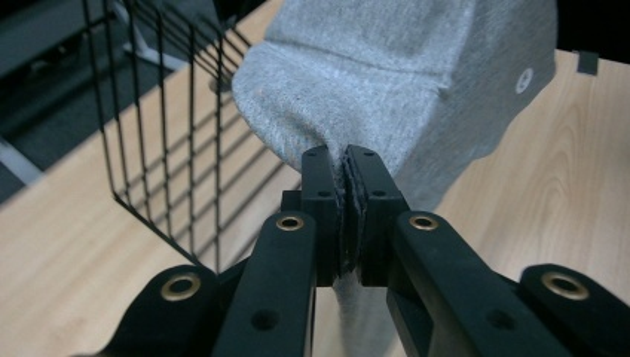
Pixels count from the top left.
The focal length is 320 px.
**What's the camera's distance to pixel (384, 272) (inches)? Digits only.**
3.5

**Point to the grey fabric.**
(387, 89)

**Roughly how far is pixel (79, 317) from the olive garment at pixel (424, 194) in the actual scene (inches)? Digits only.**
not in this picture

